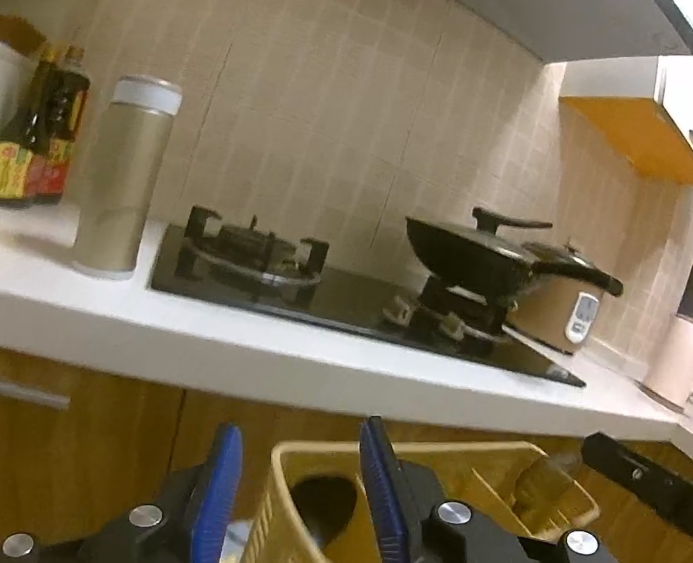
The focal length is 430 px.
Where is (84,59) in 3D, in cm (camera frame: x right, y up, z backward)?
(-51.7, 47.8, -68.8)

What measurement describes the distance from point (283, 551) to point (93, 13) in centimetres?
98.5

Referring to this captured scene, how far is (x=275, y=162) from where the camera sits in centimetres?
89.9

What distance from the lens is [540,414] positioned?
1.706 feet

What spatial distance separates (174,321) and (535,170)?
1.115 meters

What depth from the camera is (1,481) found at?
0.308m

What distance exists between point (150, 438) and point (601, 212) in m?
1.461

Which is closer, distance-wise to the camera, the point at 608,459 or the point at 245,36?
the point at 608,459

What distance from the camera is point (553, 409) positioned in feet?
1.734

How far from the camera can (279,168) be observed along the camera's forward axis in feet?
2.972

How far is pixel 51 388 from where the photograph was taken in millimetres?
306

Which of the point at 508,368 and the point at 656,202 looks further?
the point at 656,202

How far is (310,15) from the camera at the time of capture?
830mm

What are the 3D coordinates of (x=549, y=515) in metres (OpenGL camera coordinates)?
(0.130, -0.139, -0.218)

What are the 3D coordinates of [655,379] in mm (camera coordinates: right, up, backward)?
(857, -237, -945)

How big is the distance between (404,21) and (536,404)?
0.877 m

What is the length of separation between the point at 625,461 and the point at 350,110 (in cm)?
89.6

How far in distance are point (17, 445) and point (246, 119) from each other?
747mm

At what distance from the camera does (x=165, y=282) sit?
1.365ft

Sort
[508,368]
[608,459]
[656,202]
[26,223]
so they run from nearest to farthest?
[608,459] → [26,223] → [508,368] → [656,202]

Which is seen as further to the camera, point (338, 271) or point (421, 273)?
point (421, 273)

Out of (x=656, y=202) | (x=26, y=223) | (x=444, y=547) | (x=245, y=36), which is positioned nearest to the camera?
(x=444, y=547)

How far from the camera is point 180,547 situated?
0.065 metres
